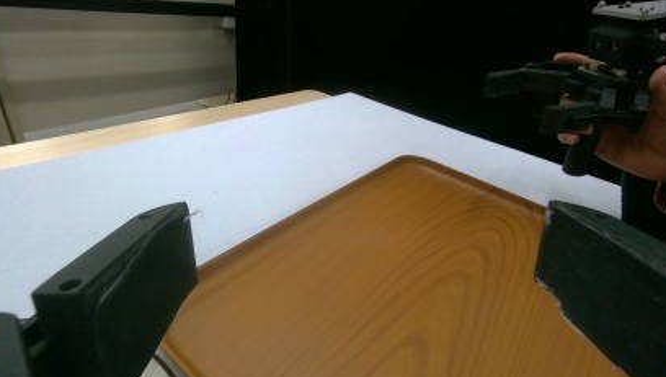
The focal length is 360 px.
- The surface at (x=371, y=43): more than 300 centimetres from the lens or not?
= no
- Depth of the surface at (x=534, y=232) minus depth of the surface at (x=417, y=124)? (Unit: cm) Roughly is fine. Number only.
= -26
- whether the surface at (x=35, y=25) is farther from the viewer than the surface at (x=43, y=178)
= yes
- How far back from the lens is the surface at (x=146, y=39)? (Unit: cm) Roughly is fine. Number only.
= 141
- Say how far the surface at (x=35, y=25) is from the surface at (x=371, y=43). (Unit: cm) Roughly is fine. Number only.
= 111
